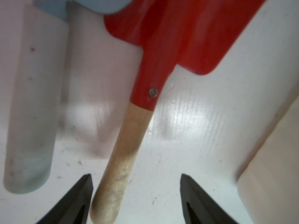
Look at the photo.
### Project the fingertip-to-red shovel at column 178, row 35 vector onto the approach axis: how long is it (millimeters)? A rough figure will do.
14 millimeters

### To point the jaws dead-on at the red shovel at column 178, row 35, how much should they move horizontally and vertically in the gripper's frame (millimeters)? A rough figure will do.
right 23 millimeters; up 91 millimeters

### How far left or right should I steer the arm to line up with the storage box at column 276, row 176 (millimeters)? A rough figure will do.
right 107 millimeters

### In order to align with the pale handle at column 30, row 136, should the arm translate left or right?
left

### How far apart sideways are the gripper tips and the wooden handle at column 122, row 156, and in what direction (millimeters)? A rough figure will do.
left 8 millimeters

